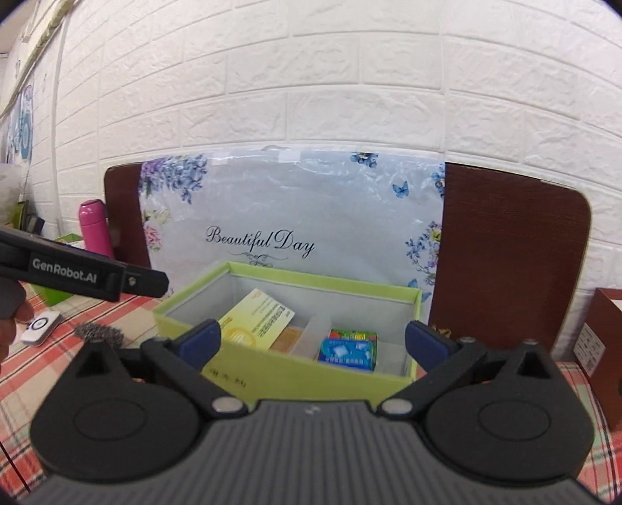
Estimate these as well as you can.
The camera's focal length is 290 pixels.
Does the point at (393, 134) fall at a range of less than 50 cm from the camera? Yes.
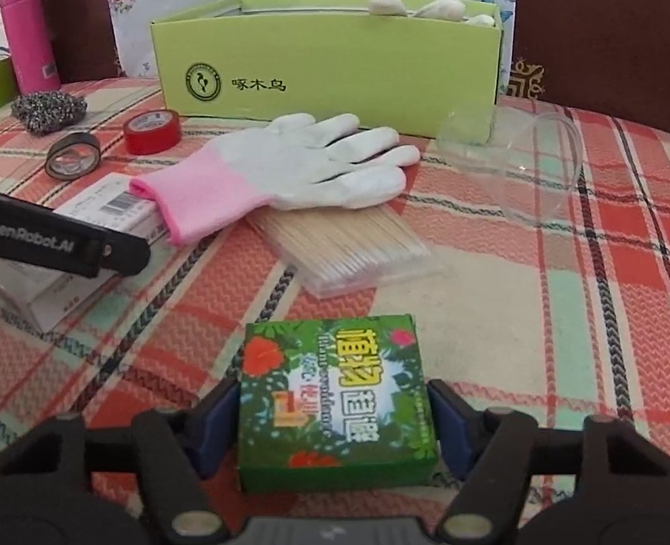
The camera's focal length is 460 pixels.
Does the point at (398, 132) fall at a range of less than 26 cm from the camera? No.
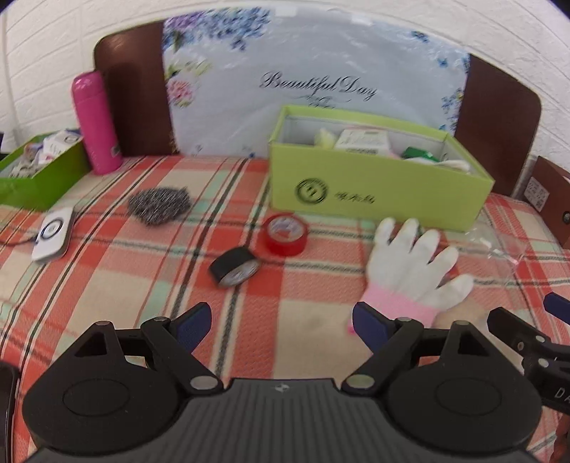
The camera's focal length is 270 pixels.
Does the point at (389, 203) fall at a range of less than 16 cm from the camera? No.
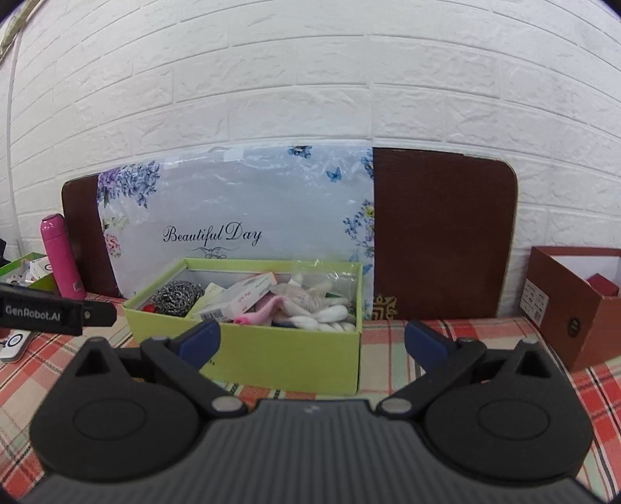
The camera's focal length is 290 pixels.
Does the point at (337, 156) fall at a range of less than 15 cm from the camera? No.
